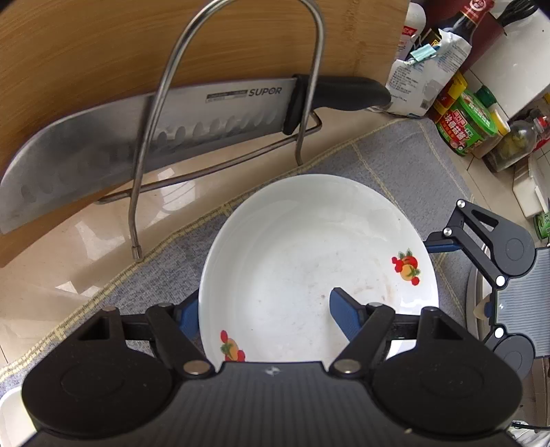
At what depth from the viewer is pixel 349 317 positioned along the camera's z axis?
114mm

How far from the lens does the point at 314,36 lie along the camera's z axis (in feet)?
0.40

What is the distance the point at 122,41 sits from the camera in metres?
0.07

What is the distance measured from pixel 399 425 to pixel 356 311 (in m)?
0.07

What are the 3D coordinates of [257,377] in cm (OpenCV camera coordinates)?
(-0.4, 3.7, 5.7)

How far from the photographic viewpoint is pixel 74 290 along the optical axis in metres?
0.13

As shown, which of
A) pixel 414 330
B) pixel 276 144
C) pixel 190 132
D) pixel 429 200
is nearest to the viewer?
pixel 414 330

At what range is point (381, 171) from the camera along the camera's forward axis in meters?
0.25

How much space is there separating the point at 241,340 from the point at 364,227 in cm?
11.9

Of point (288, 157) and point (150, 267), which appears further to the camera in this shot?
point (288, 157)

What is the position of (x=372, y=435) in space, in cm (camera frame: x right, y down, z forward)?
(2.0, 4.1, 3.6)

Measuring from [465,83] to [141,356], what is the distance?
43.1cm

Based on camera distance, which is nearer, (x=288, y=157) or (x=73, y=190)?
(x=73, y=190)

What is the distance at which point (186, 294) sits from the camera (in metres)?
0.16

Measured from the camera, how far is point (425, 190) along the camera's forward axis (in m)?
0.26

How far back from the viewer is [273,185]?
156 mm

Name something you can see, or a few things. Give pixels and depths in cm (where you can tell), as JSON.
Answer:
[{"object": "black handle", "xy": [350, 93], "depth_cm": 15.7}, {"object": "upright bamboo cutting board", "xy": [103, 52], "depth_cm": 6.2}, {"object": "pale glossy counter", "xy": [69, 248], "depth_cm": 14.0}, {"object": "steel wire rack", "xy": [312, 74]}]

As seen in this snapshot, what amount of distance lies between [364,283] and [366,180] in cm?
10.6
